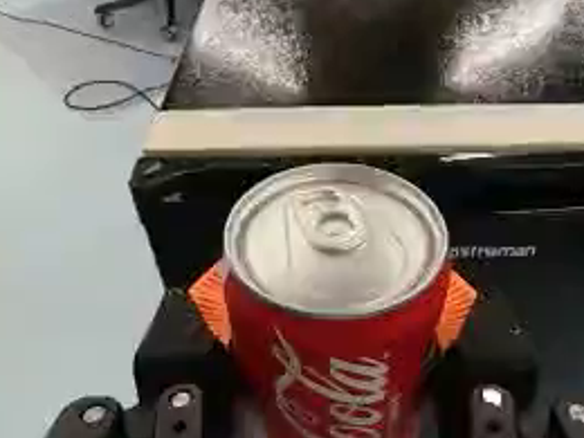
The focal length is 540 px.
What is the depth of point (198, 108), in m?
0.40
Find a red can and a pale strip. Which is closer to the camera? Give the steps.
Red can: at (335, 248), depth ≈ 12.8 cm
Pale strip: at (475, 126), depth ≈ 38.1 cm
Compare the depths: 12.8 < 38.1
Answer: red can
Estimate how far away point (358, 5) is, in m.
0.55
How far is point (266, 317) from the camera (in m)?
0.12
